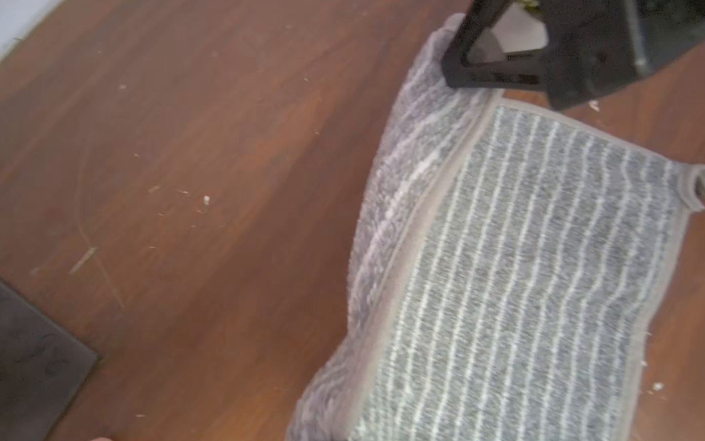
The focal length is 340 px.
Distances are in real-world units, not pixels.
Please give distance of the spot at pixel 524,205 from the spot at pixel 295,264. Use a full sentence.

A straight line from the spot at pixel 524,205 to the spot at pixel 295,264 would be 158 mm long.

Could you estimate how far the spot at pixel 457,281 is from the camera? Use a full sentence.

Measured from the camera, the spot at pixel 457,281 is 219 mm away.

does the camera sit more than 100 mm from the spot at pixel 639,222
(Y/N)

Y

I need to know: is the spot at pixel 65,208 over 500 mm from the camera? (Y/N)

N

